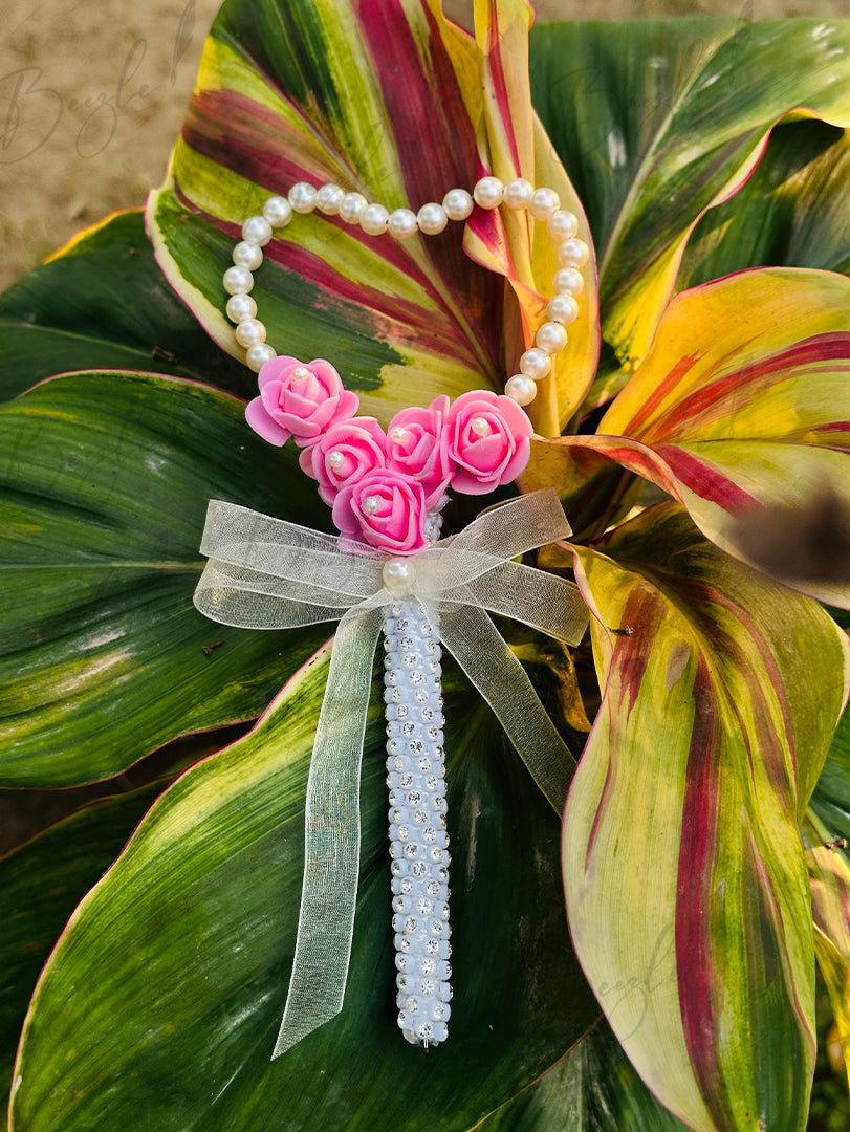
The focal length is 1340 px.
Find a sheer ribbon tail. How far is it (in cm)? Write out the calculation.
Pixel: (333, 835)
Endpoints: (309, 1032), (356, 611)
Span in pixels = √((356 − 309)² + (1032 − 611)²) = 424 px
Physical span ≈ 10.3 cm
Distance from the camera = focal length × physical span / span in pixels = 1340 × 10.3 / 424 = 32.6 cm
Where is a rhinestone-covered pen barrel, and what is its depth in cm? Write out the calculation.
Pixel: (418, 820)
Endpoints: (411, 599), (425, 1044)
Span in pixels = √((425 − 411)² + (1044 − 599)²) = 445 px
Physical span ≈ 10.8 cm
Distance from the camera = focal length × physical span / span in pixels = 1340 × 10.8 / 445 = 32.5 cm
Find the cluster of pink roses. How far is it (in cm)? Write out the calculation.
Pixel: (391, 457)
Endpoints: (245, 416), (515, 476)
Span in pixels = √((515 − 245)² + (476 − 416)²) = 277 px
Physical span ≈ 6.7 cm
Distance from the camera = focal length × physical span / span in pixels = 1340 × 6.7 / 277 = 32.4 cm
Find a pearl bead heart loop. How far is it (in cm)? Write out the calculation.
Pixel: (407, 230)
Endpoints: (237, 246), (583, 264)
Span in pixels = √((583 − 237)² + (264 − 246)²) = 346 px
Physical span ≈ 9.0 cm
Distance from the camera = focal length × physical span / span in pixels = 1340 × 9.0 / 346 = 34.9 cm
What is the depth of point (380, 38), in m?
0.348
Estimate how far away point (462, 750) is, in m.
0.352
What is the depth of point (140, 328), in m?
0.437
